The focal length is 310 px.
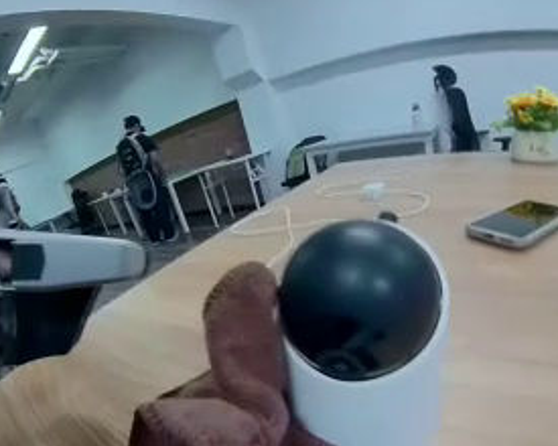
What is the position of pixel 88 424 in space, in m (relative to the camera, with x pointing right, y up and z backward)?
(-0.146, -0.148, -0.172)

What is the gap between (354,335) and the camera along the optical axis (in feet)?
0.316

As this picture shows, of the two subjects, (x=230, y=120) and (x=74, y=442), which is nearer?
(x=74, y=442)

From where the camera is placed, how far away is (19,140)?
448.6 centimetres

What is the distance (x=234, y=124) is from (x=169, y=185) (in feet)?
3.621

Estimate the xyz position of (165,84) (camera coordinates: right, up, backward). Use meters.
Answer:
(-1.459, 1.911, -3.934)

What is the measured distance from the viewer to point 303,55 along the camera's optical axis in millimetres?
3084

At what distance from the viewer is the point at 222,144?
3965 millimetres

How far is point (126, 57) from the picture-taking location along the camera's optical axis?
399.5 centimetres

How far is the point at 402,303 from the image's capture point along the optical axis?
0.309ft

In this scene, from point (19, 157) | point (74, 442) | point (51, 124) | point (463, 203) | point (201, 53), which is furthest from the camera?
point (51, 124)

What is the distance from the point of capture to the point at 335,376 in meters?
0.099

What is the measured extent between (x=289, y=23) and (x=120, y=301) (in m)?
3.385

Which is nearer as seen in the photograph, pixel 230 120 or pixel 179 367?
pixel 179 367

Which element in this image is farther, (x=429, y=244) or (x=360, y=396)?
(x=429, y=244)

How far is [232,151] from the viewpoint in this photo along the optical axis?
3930mm

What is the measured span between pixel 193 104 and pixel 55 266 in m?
4.187

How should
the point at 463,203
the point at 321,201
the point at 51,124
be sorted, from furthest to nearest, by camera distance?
the point at 51,124 → the point at 321,201 → the point at 463,203

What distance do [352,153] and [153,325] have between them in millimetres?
3262

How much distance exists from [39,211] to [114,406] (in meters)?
6.117

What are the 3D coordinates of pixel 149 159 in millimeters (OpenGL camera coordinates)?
(-1567, 835, -3637)

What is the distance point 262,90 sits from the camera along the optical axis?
335.3cm

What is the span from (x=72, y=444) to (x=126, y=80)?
198.29 inches
